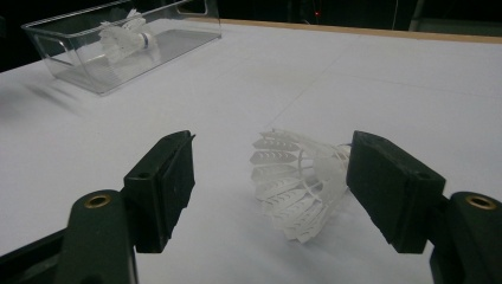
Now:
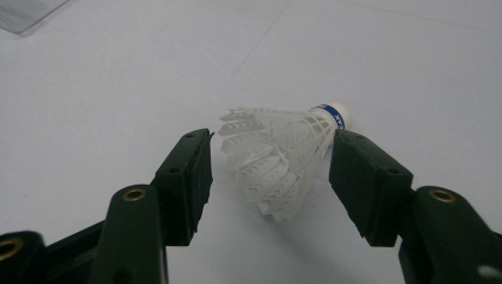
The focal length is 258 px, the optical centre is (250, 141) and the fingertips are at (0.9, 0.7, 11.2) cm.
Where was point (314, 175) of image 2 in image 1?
[341, 208]
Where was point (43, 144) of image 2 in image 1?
[96, 170]
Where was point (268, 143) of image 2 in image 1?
[295, 176]
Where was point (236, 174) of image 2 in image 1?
[263, 202]
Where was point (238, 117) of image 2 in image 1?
[269, 145]
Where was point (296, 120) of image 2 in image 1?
[328, 152]
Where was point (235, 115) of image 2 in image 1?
[266, 142]
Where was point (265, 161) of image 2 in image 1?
[292, 192]
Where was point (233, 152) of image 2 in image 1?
[262, 181]
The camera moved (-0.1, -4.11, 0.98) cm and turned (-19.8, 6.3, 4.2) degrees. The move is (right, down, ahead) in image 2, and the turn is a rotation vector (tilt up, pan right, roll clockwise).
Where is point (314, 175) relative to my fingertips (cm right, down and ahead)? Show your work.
Match in image 1: (341, 208)
Lens distortion: small
With the camera's turn undone = (341, 208) rotated by (19.8, -6.3, -4.2) degrees = (309, 111)
Shift in y = 111 - 175 = -64 px
Pixels from centre = 111 - 141 = -30 px
Depth = (focal length * move down - pixels from centre * move ahead) / shift = (258 * (-4.11) - (-30) * 0.98) / (-64) = (-1060.38 - (-29.4)) / (-64) = -1030.98 / (-64) = 16.1 cm
Right of the camera = (x - centre x) * depth / focal length = (314 - 250) * 16.1 / 258 = 4.0 cm
Down from the camera = (y - centre y) * depth / focal length = (175 - 141) * 16.1 / 258 = 2.1 cm
Offset = (right, down, depth) - fingertips = (4.0, 2.1, 16.1) - (0.9, 0.7, 11.2) = (3.1, 1.4, 4.9) cm
Between the fingers? no
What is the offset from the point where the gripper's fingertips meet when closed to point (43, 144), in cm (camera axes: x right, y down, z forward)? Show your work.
Match in image 1: (96, 170)
Lens distortion: small
With the camera's turn undone = (96, 170) rotated by (19.8, -6.3, -4.2) degrees = (51, 92)
Shift in y = 92 - 144 = -52 px
Pixels from centre = 92 - 141 = -49 px
Depth = (focal length * move down - pixels from centre * move ahead) / shift = (258 * (-4.11) - (-49) * 0.98) / (-52) = (-1060.38 - (-48.02)) / (-52) = -1012.36 / (-52) = 19.5 cm
Right of the camera ~ -15.9 cm
Down from the camera ~ 0.2 cm
Offset = (right, down, depth) - fingertips = (-15.9, 0.2, 19.5) - (0.9, 0.7, 11.2) = (-16.8, -0.5, 8.3) cm
Between the fingers? no
